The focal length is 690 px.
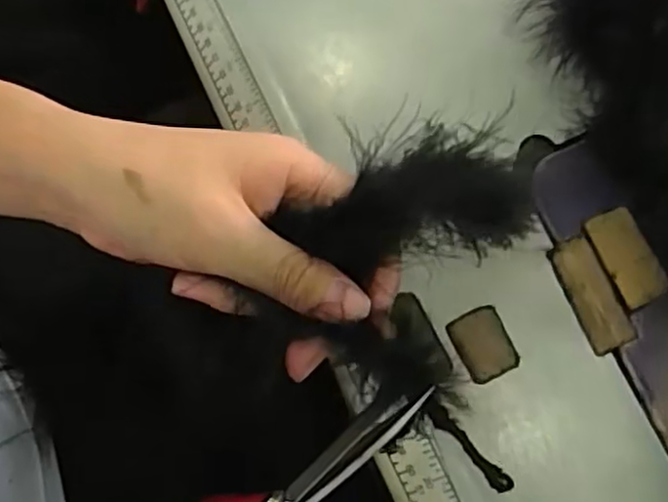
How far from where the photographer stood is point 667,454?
0.313 meters

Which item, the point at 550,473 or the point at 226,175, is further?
the point at 550,473

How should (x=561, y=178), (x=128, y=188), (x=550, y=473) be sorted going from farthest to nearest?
1. (x=561, y=178)
2. (x=550, y=473)
3. (x=128, y=188)

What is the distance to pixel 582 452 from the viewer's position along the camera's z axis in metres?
0.311

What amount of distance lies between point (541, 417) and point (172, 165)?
19.9 centimetres

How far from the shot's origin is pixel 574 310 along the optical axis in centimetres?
32.4

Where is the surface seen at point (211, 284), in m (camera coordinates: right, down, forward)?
(-0.045, 0.012, 0.251)

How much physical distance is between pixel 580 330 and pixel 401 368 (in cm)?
12.2

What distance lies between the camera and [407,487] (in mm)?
320

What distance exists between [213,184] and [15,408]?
0.237 meters

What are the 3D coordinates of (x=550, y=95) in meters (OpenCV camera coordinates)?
(0.110, -0.079, 0.350)

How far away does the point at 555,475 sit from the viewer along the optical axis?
0.308m

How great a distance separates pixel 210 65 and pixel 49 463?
239 mm

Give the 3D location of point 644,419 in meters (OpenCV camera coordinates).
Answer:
(0.143, 0.077, 0.316)

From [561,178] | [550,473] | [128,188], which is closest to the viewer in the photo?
[128,188]

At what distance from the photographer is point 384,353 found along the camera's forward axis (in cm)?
24.0

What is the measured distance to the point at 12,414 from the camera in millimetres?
386

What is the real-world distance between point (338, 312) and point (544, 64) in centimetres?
19.8

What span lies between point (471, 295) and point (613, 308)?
0.227 feet

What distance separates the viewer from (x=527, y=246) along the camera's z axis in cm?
33.0

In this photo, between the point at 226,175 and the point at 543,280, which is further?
the point at 543,280

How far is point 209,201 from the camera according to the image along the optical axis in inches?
9.14

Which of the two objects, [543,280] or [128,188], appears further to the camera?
[543,280]
